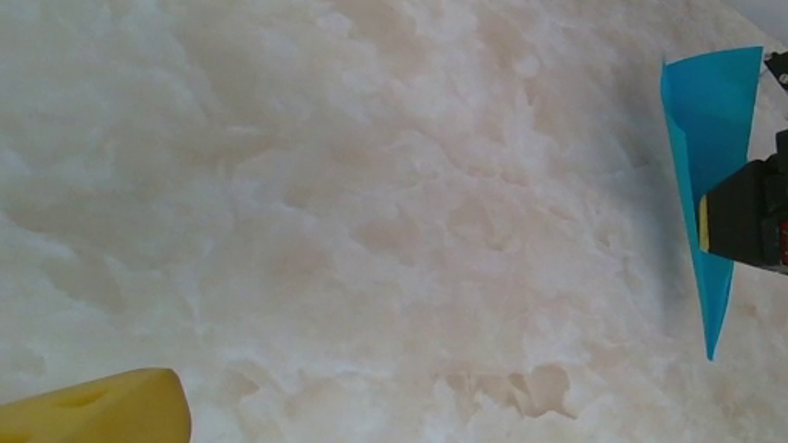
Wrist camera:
Prompt: how far ahead of the gripper tips is the paper plane located at (711, 138) along its axis
A rough figure will do.
Response: The gripper's remaining advance to be level with the paper plane located at (711, 138) is 0.30 m.

Prompt: right of the claw: the paper plane located at (711, 138)? (Y/N)
Response: Y.

